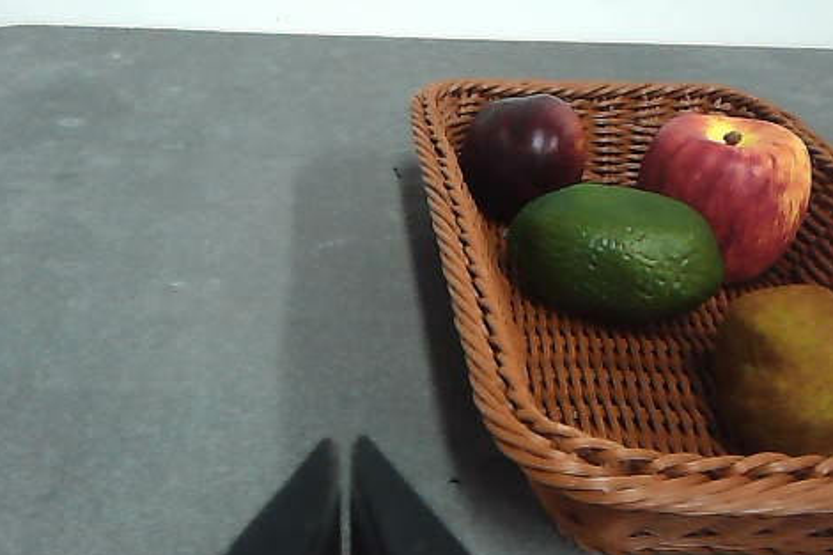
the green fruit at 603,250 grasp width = 5.4 cm
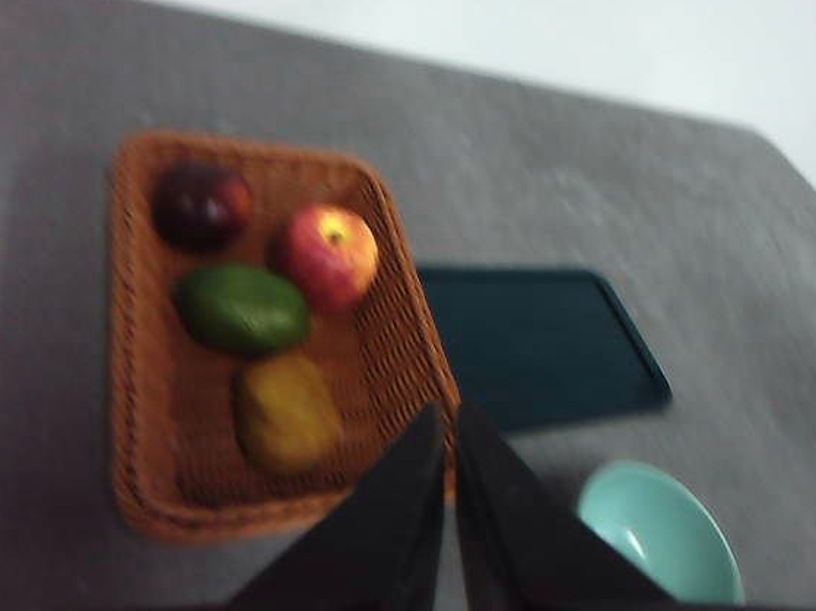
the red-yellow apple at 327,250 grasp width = 7.0 cm
